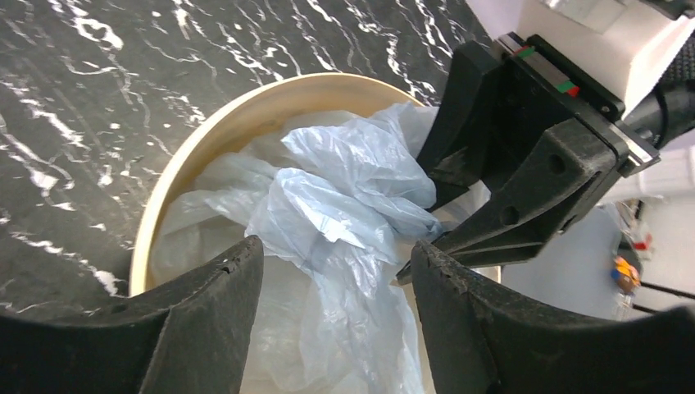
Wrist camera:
What is the separation between the fingertips and the tan bin at 254,115, in inches? Tell me briefly. 4.0 inches from the fingertips.
